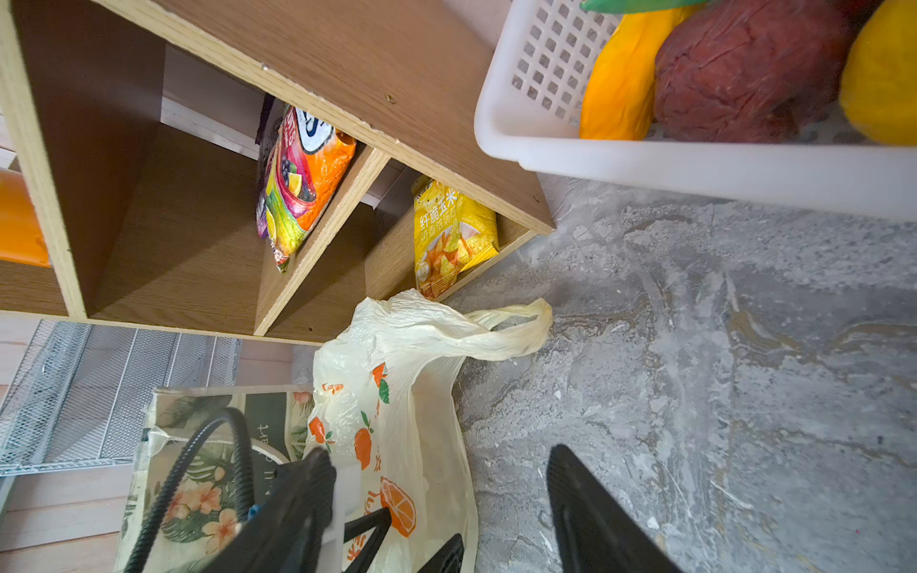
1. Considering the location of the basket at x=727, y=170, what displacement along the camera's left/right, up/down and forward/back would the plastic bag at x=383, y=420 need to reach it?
Right: 5.9 inches; up: 6.4 inches; back: 7.8 inches
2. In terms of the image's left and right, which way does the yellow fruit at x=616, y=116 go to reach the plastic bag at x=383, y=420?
Left
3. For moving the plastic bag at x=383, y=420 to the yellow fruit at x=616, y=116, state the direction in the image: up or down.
Up
